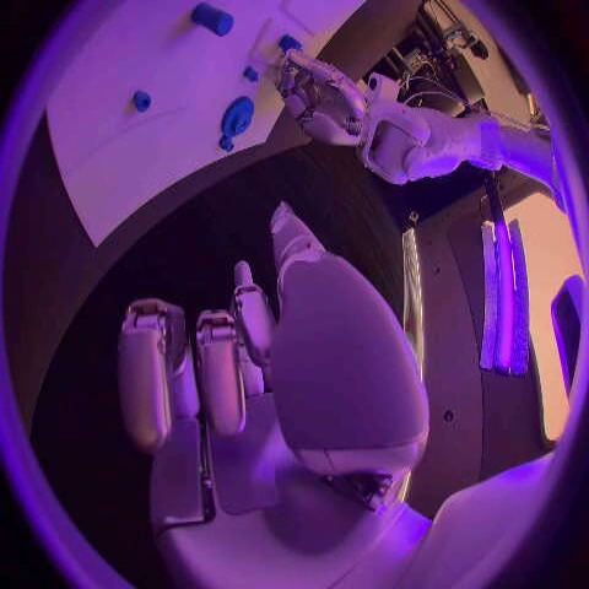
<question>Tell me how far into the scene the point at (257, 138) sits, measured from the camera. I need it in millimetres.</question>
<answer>297 millimeters</answer>
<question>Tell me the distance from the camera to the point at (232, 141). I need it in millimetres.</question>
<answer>243 millimeters</answer>
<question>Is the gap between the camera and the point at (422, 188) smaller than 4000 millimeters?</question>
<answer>Yes</answer>
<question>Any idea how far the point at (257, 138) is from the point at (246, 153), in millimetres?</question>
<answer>44 millimeters</answer>
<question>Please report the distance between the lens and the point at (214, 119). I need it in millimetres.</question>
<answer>167 millimeters</answer>
